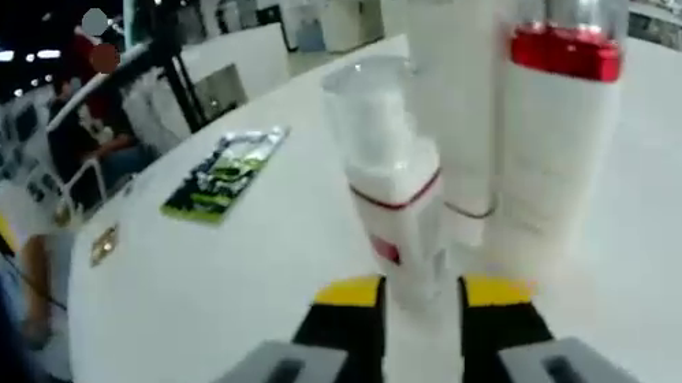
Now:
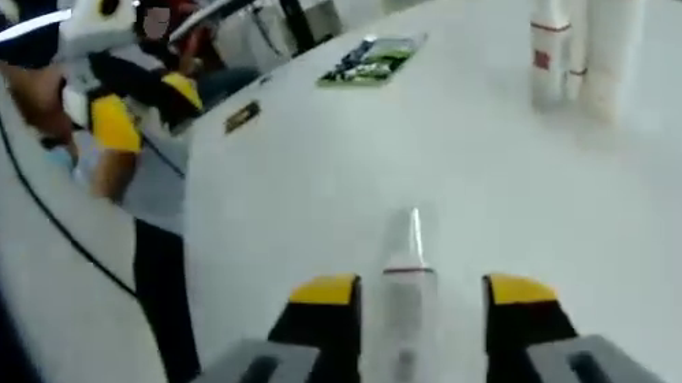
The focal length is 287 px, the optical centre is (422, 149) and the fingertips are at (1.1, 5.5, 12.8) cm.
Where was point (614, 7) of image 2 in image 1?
[562, 96]
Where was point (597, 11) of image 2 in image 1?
[516, 97]
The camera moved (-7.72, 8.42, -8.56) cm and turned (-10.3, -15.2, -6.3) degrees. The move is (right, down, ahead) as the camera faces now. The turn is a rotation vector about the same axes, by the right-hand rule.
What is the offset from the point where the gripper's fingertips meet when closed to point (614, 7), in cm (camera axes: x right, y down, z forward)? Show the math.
Same point in image 1: (562, 96)
Lens distortion: too large to triangulate
Depth ≈ 15.2 cm
Right of the camera ≈ 13.7 cm
Down from the camera ≈ -10.2 cm
Offset = (right, down, depth) - fingertips = (13.7, -10.2, 15.2) - (1.1, 5.5, 12.8) = (12.6, -15.7, 2.4) cm
Between the fingers? no
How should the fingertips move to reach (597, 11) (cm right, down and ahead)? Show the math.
Same point in image 1: (516, 97)
Lens distortion: too large to triangulate
Depth ≈ 16.8 cm
Right of the camera ≈ 13.2 cm
Down from the camera ≈ -10.4 cm
Offset = (right, down, depth) - fingertips = (13.2, -10.4, 16.8) - (1.1, 5.5, 12.8) = (12.1, -15.9, 4.0) cm
Between the fingers? no
